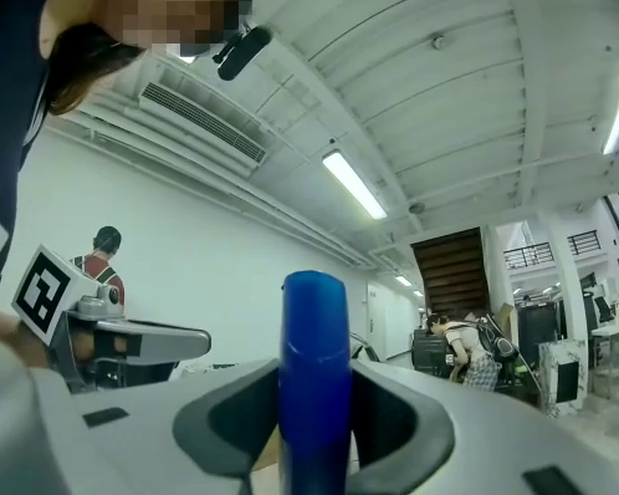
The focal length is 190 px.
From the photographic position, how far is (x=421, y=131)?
1602mm

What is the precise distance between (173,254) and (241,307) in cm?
106.0

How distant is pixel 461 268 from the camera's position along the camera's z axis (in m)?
3.179

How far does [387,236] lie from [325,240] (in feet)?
3.964

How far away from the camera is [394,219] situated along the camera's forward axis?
303.1 centimetres

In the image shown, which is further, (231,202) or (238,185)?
(231,202)

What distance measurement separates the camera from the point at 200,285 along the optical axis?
6.570 feet

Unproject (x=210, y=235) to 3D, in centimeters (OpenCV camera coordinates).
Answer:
(-123.9, -16.4, 221.7)

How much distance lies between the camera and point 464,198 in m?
2.336

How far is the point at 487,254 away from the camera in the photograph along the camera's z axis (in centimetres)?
281.8

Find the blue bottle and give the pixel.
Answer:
(315, 412)

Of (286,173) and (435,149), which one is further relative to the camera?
(286,173)

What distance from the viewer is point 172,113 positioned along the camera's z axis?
1.291 meters

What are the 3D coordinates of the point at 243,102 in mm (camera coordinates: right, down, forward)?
(-611, -1351, 1485)

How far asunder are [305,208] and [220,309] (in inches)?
74.68

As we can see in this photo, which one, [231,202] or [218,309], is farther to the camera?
[231,202]

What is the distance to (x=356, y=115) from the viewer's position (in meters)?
1.572

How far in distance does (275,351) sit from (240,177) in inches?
92.48
